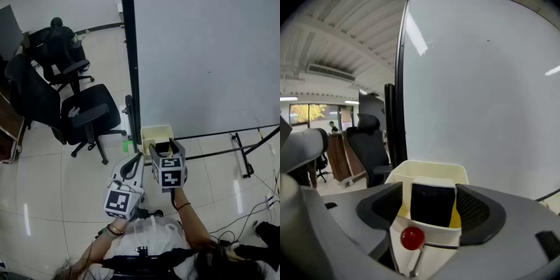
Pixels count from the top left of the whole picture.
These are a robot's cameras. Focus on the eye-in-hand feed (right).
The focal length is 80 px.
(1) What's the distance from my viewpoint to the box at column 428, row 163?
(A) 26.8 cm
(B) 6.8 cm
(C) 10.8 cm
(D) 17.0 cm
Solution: (D)
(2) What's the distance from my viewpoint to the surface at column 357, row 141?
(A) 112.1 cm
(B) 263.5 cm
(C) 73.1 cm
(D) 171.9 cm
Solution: (C)
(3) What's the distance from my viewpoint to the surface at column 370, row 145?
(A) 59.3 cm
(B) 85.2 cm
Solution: (B)
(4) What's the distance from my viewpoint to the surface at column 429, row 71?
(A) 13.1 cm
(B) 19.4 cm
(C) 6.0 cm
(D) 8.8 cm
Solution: (A)
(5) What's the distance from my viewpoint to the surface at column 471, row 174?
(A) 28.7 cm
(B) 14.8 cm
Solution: (B)
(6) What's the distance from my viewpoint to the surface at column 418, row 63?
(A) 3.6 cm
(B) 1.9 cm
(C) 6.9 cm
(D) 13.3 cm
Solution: (D)
